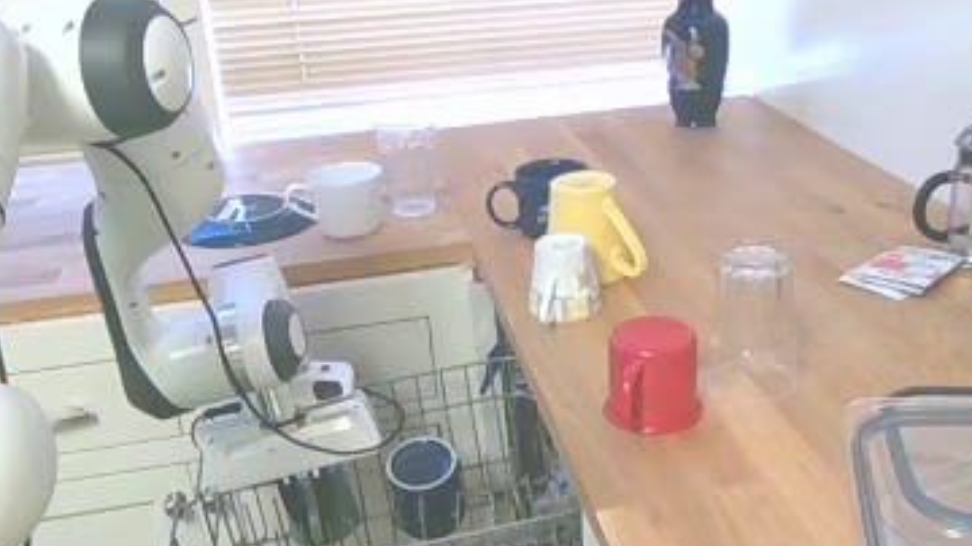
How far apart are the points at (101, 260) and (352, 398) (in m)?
0.337
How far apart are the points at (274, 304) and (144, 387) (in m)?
0.148
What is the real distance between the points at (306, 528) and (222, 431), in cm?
15.3
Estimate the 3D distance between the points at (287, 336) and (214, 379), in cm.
8.2
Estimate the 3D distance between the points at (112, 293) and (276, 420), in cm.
27.5
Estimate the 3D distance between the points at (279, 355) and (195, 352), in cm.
8.0
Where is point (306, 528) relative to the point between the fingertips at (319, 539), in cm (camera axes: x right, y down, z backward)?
-1.2, -1.7, 1.7
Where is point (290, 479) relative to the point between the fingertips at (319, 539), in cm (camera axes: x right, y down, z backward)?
-2.7, -7.6, 3.2
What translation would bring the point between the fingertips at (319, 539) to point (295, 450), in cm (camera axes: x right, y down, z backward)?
-1.8, -11.2, 4.7
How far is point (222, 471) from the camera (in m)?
1.190
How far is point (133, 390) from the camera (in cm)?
103.2
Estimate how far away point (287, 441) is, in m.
1.193
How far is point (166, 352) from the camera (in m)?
1.037
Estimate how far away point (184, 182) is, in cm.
89.1
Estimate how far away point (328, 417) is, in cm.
119.5
